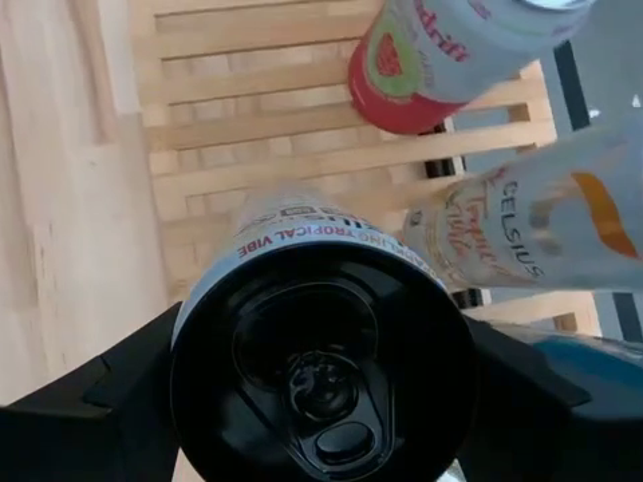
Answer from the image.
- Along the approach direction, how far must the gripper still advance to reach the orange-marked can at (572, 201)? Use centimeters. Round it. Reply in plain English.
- For the fingertips to be even with the orange-marked can at (572, 201), the arm must advance 3 cm.
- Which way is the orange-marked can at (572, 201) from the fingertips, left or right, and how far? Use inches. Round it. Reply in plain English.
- The off-center distance of the orange-marked can at (572, 201) from the gripper centerline is 3 in right.
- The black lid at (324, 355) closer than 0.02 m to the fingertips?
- no
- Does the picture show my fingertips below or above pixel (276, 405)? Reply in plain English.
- In the picture, the fingertips are above pixel (276, 405).
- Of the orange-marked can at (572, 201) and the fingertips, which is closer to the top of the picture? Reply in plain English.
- The orange-marked can at (572, 201) is nearer the top of the picture than the fingertips.
